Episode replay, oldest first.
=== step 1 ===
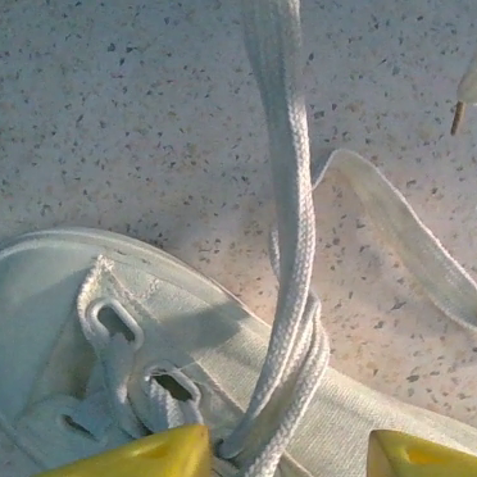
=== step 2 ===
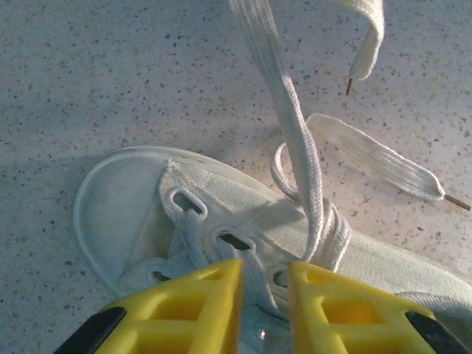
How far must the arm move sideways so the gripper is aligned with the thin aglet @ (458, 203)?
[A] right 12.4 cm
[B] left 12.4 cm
[A] right 12.4 cm
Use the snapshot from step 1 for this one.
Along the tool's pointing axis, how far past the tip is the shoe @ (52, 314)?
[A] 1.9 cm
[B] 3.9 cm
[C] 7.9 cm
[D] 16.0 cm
[C] 7.9 cm
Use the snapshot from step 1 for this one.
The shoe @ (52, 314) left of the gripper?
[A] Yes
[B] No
[A] Yes
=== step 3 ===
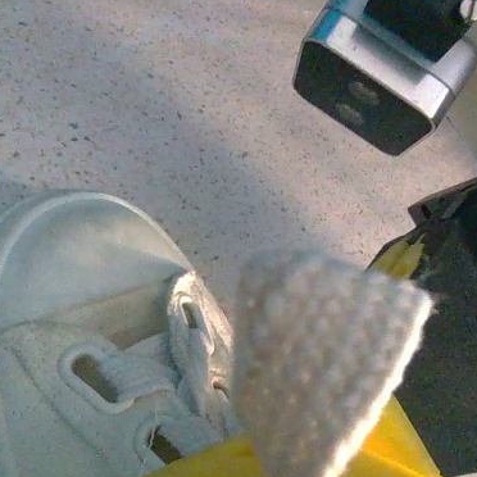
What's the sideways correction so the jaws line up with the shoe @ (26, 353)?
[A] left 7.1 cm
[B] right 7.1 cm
[A] left 7.1 cm
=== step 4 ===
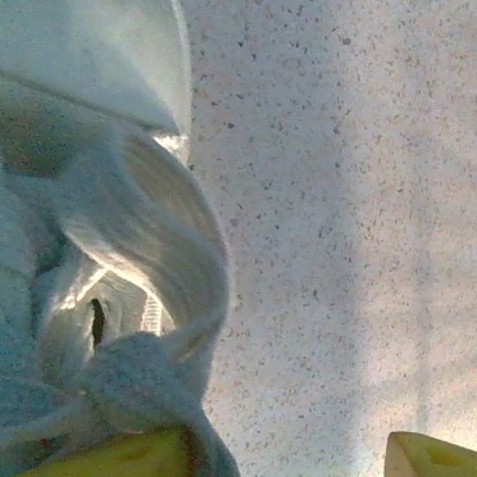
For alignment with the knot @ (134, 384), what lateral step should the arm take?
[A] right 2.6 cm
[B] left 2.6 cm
[B] left 2.6 cm
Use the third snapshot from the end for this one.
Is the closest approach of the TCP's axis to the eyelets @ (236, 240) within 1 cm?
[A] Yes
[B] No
[B] No
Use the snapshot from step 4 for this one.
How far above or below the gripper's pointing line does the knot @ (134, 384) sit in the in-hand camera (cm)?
Up 1.8 cm
